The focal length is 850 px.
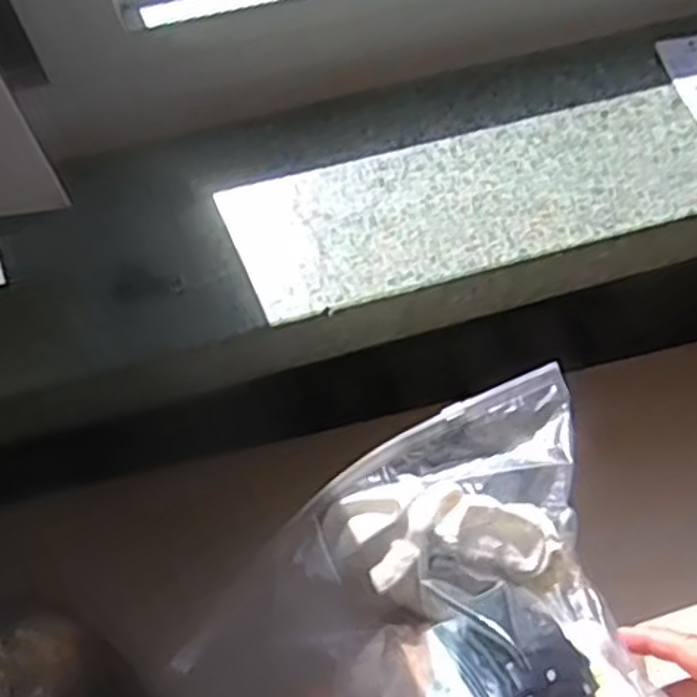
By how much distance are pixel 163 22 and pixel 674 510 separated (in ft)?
1.861

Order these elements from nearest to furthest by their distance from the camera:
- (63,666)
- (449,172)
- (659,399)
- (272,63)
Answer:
1. (63,666)
2. (449,172)
3. (272,63)
4. (659,399)

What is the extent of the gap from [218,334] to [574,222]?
214mm

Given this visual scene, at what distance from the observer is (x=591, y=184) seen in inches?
20.48

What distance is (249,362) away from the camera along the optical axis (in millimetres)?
489

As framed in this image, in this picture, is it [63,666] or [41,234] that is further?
[41,234]

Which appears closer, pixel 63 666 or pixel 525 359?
pixel 63 666

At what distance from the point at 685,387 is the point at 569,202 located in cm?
31.7

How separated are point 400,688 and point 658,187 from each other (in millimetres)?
329

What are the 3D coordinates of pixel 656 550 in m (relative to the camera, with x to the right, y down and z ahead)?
(0.291, 0.190, 0.761)

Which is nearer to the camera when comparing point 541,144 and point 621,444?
point 541,144

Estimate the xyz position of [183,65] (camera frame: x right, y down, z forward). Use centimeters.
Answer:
(-9.7, -16.9, 57.4)

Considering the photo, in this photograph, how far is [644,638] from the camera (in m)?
0.420

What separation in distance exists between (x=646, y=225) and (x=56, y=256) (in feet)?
1.105

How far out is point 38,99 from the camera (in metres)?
0.525

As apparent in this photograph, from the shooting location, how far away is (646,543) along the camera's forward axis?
0.767 m

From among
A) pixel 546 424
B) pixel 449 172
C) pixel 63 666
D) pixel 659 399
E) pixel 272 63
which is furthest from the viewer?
pixel 659 399

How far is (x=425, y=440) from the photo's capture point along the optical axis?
19.18 inches

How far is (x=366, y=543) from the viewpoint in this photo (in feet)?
1.536

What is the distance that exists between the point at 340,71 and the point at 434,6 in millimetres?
90

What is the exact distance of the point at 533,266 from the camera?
500 millimetres

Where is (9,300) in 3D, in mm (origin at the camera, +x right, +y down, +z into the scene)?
(-185, -23, 516)

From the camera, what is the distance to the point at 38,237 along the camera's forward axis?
52.8 cm
